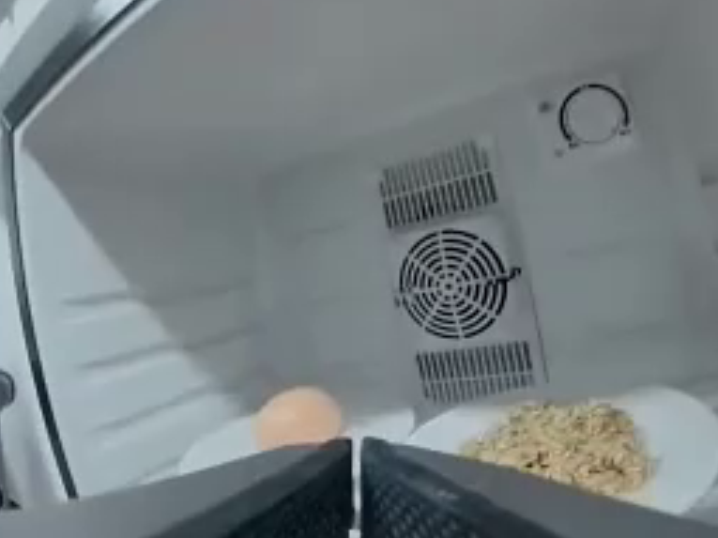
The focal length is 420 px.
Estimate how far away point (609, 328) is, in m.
0.260
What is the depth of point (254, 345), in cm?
35.9
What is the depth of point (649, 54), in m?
0.230
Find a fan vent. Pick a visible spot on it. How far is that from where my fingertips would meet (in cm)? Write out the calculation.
Where the fingertips would meet: at (334, 431), depth ≈ 10.7 cm
Fan vent: at (454, 277), depth ≈ 31.0 cm
Ahead = object depth − fingertip depth = 31.0 − 10.7 = 20.3 cm
Right of the fingertips ≈ 7.6 cm
Down from the fingertips ≈ -1.9 cm
Total distance = √(ahead² + right² + down²) = √(20.3² + 7.6² + (-1.9)²) = 21.8 cm
